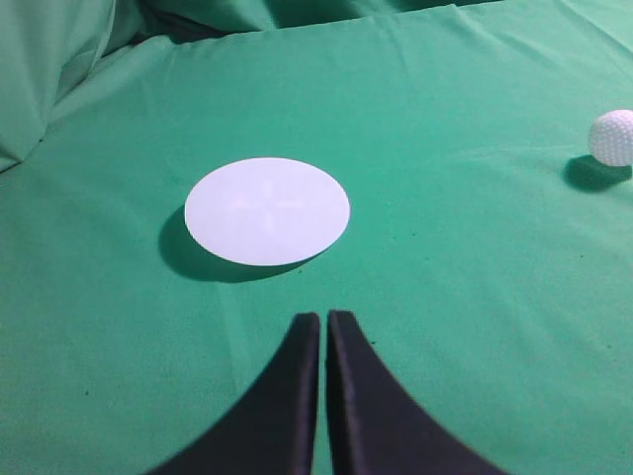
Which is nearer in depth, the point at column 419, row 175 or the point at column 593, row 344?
The point at column 593, row 344
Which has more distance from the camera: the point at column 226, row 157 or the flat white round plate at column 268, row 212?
The point at column 226, row 157
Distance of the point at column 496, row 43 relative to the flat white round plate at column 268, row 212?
321 mm
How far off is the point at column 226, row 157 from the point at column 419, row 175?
151 mm
